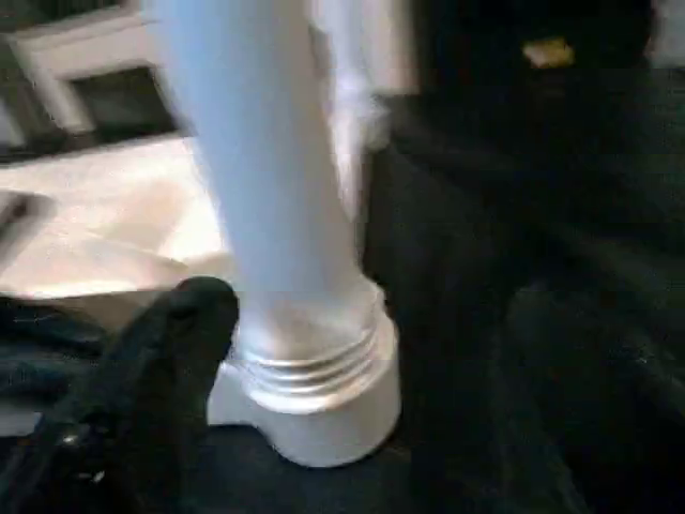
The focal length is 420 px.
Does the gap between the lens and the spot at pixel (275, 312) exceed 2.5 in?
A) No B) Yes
B) Yes
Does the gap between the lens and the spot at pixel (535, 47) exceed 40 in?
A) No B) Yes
A) No
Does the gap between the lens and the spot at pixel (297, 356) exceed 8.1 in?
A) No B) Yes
A) No
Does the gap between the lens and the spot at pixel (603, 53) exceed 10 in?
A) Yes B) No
A) Yes
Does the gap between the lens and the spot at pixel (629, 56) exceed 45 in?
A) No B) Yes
A) No
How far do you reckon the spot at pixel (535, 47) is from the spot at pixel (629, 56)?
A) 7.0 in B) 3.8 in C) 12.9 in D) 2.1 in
B) 3.8 in
